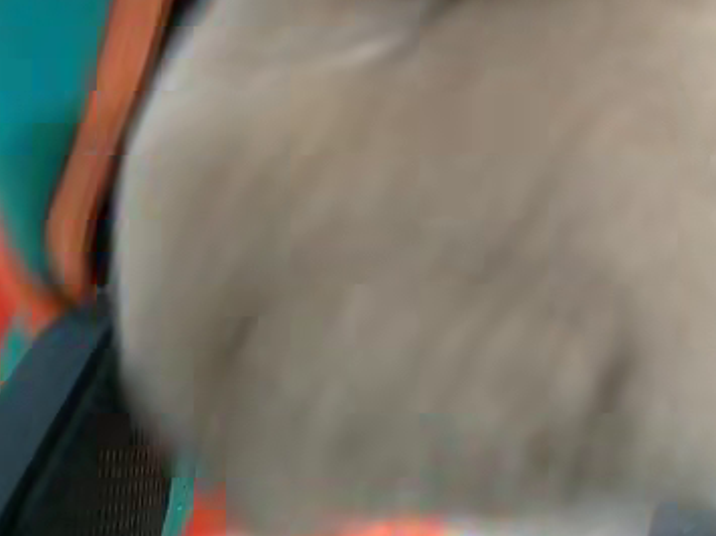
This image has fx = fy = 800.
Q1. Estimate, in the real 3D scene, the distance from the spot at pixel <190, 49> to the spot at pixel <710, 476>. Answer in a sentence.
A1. The spot at pixel <190, 49> and the spot at pixel <710, 476> sit about 50 millimeters from each other.

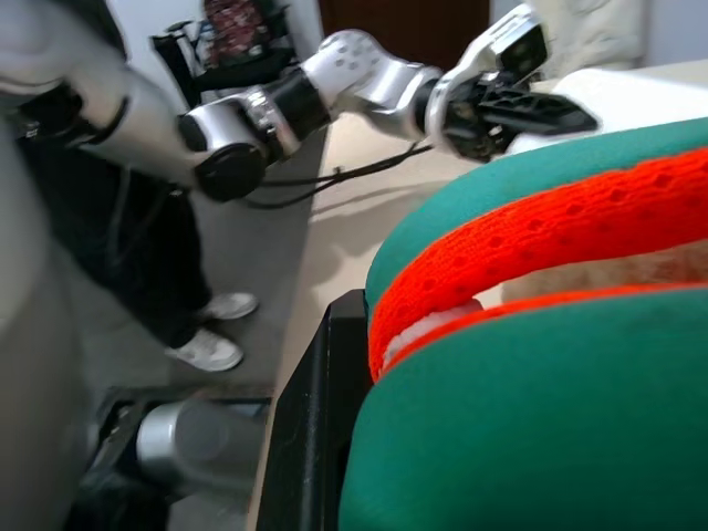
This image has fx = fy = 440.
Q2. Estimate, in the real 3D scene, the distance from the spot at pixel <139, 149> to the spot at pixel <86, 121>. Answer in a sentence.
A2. The spot at pixel <139, 149> and the spot at pixel <86, 121> sit about 43 millimeters from each other.

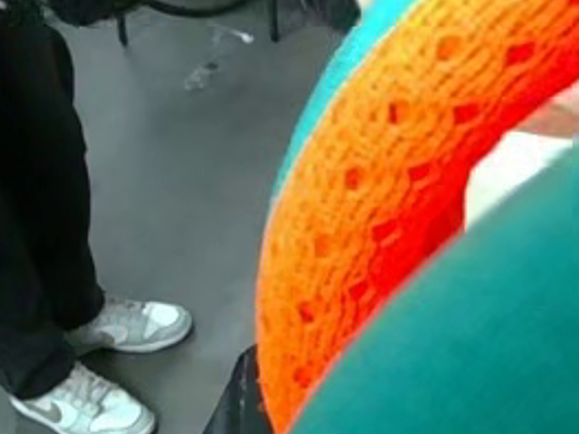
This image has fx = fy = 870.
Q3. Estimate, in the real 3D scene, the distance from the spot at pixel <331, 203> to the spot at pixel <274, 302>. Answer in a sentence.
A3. The spot at pixel <331, 203> and the spot at pixel <274, 302> sit about 10 millimeters from each other.

